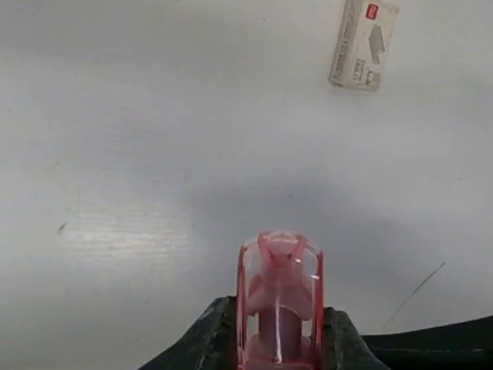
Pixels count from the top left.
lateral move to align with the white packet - right by 0.04 m
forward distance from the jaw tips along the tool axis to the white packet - 0.24 m
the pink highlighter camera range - 0.13 m
